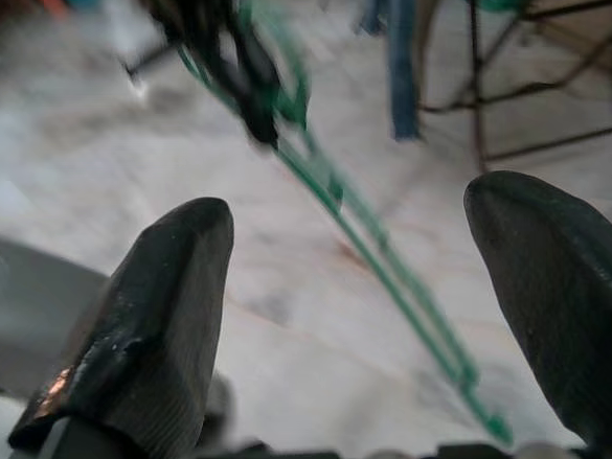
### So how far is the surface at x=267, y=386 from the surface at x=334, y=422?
15.7 cm

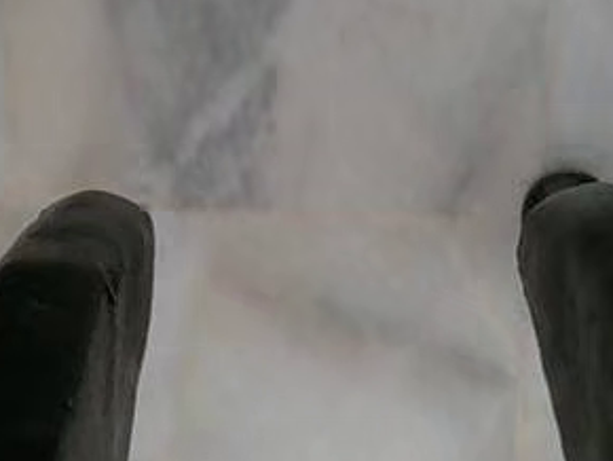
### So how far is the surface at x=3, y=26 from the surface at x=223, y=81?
18.9 cm

